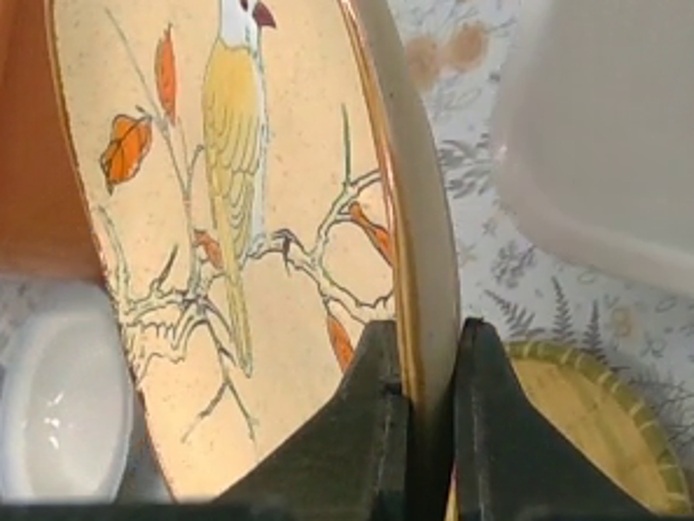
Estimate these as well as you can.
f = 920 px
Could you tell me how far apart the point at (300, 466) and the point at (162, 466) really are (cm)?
Roughly 18 cm.
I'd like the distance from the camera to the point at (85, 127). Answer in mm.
Roughly 266 mm.
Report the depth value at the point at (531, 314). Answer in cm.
Roughly 46 cm.
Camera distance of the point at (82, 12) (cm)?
Roughly 24 cm.
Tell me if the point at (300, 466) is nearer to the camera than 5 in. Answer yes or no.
Yes.
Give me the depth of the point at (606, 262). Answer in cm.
Roughly 24 cm.
